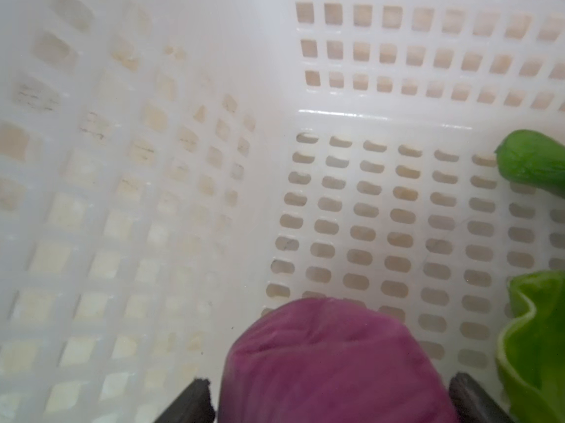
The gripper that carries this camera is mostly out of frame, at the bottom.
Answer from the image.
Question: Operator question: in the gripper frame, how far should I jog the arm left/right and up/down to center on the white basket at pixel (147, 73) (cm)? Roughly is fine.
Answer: Left 5 cm and up 8 cm.

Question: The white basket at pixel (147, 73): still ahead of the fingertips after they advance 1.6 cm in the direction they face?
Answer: Yes.

